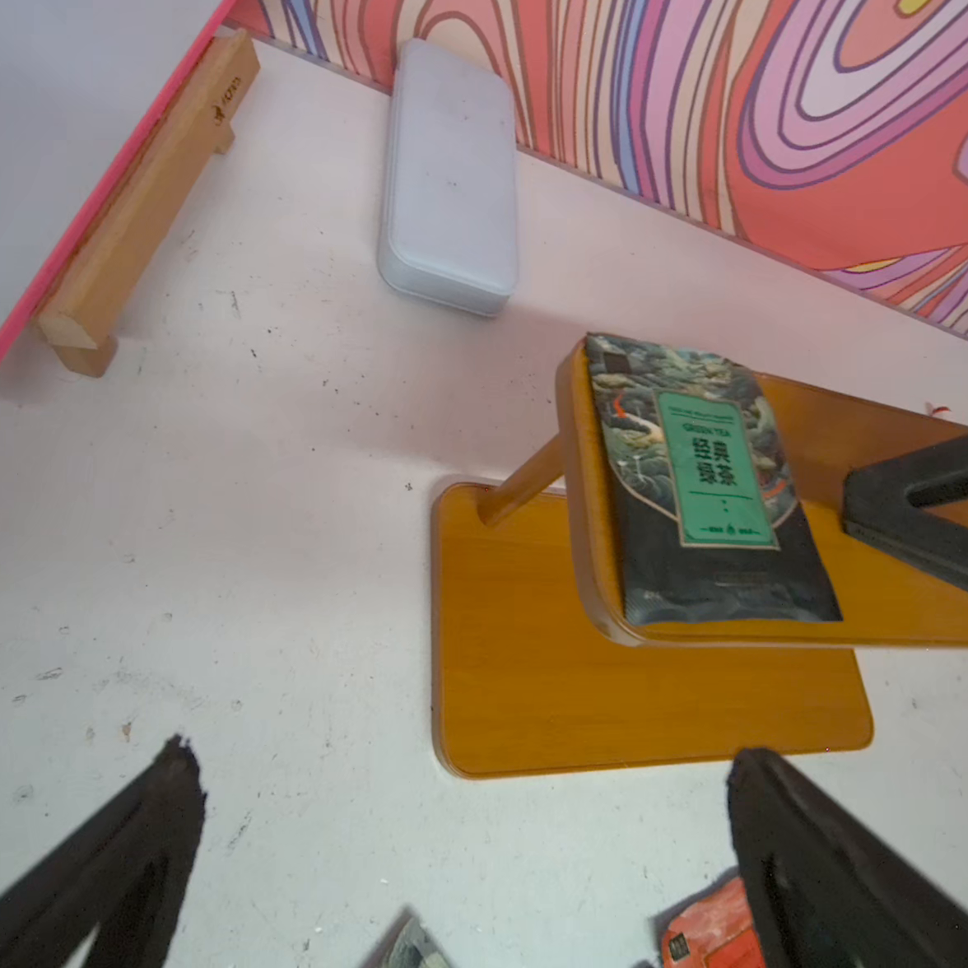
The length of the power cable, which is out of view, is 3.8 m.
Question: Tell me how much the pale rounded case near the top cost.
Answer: I can't tell its price from the photo.

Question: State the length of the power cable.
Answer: 3.8 m

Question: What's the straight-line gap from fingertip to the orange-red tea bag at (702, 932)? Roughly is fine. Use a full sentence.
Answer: The gap from the gripper tips to the orange-red tea bag at (702, 932) is around 26 cm.

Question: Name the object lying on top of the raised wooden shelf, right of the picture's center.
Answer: a green tea packet

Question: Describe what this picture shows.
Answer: A gripper's view of a scuffed white surface with a wooden stand holding a dark packet, a pale rounded case, and a colorful swirl-patterned backdrop.

